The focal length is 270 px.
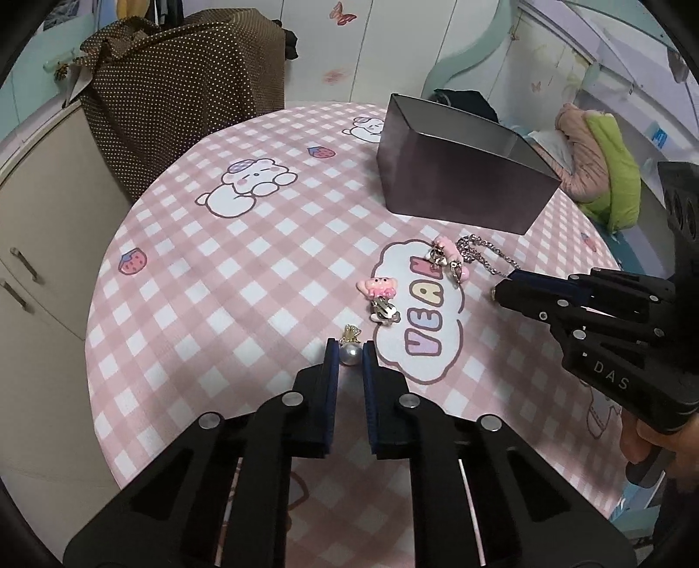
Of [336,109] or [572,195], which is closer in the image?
[336,109]

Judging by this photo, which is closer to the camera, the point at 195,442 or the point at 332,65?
the point at 195,442

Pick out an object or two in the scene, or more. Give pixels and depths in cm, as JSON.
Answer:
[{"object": "pearl earring", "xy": [351, 353], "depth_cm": 12.7}]

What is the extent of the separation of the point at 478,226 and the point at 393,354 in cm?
14.0

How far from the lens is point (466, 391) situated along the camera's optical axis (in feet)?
0.410

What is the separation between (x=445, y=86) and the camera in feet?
3.539

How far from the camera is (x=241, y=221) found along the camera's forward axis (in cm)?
16.9

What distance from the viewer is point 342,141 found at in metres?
0.252

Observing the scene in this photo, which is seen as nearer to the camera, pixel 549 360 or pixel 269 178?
pixel 549 360

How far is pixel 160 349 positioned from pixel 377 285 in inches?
4.96

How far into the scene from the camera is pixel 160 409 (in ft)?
0.308

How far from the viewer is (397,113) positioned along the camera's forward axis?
0.169 meters

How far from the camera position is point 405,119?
154 millimetres

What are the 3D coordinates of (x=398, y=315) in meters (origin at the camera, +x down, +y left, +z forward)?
(0.019, -0.026, 0.145)

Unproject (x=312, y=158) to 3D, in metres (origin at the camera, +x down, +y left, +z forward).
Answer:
(-0.112, 0.035, 0.225)

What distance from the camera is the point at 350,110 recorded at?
12.39 inches

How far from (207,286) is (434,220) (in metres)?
0.167

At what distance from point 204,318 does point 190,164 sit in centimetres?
16.8
